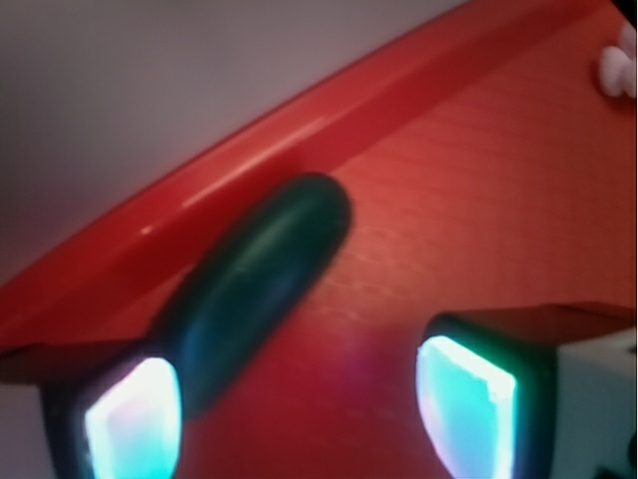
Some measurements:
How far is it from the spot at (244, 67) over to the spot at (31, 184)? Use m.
0.079
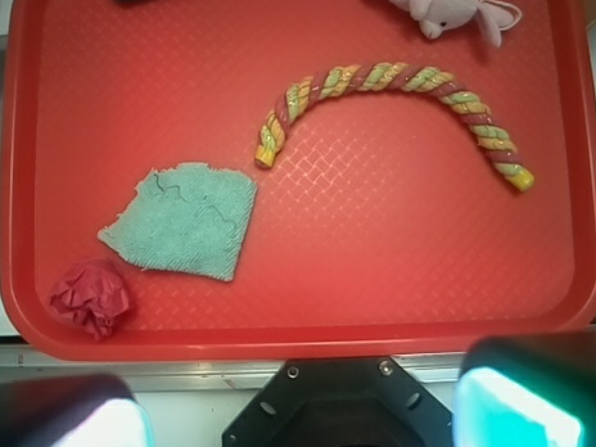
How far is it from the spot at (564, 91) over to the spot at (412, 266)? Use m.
0.168
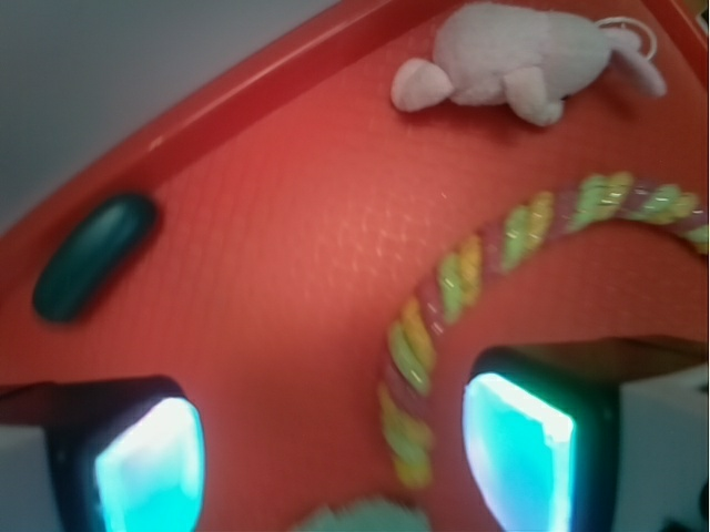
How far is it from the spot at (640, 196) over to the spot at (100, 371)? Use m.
0.233
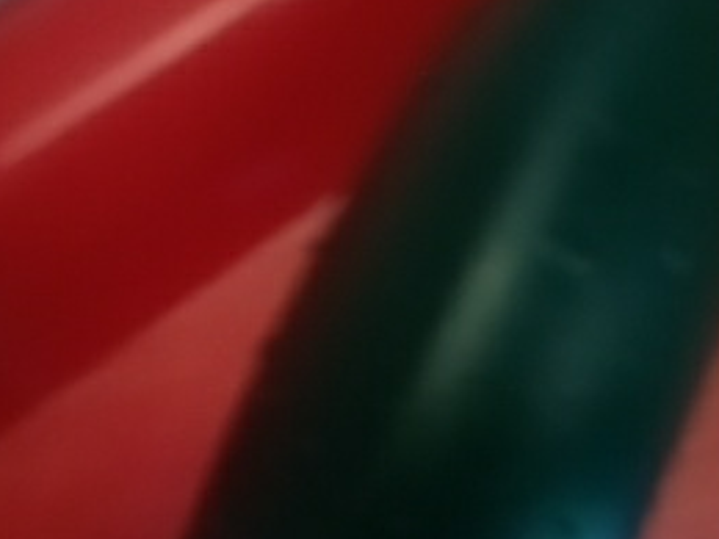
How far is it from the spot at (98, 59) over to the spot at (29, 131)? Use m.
0.008
